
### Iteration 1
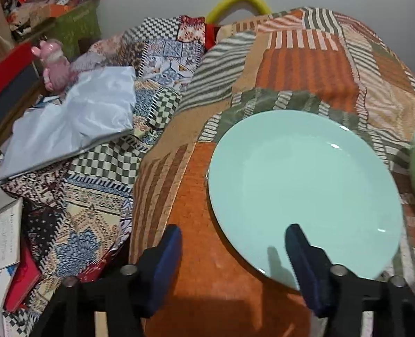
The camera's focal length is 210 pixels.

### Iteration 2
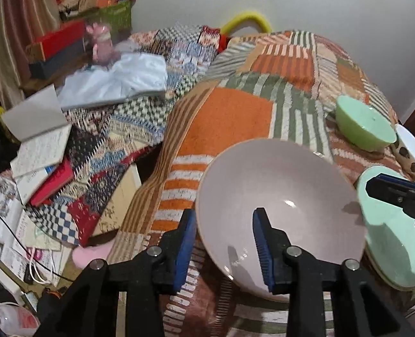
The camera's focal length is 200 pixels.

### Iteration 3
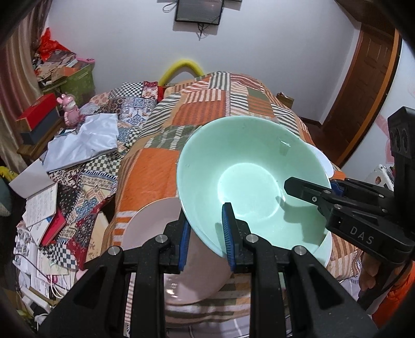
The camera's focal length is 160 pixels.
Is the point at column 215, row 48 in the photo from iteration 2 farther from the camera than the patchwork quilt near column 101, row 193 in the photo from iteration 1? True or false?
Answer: True.
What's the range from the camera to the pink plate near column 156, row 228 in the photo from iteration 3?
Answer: 21.9 centimeters.
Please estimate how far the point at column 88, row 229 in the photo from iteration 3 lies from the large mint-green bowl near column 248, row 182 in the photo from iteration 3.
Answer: 40.8 centimeters.
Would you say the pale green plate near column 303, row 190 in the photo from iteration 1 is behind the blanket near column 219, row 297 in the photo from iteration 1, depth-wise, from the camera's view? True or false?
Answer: True.
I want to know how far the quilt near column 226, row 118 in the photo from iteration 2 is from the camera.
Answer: 28.9 centimeters.
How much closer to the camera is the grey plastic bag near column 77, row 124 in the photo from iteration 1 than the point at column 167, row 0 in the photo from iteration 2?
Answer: 74.0 centimeters.
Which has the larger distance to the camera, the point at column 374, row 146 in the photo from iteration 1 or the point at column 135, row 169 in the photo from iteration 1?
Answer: The point at column 135, row 169 in the photo from iteration 1.
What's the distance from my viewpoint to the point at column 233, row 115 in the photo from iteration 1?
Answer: 23.7 centimeters.
